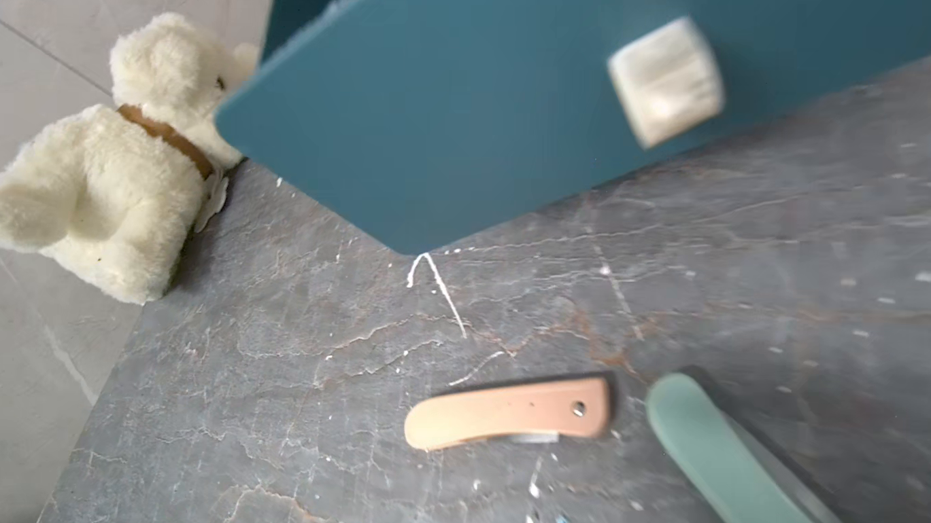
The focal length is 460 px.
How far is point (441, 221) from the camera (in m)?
0.132
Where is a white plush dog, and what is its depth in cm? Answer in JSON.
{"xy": [98, 196], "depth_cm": 36.4}
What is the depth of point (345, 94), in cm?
9.7
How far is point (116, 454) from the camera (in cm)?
37.3
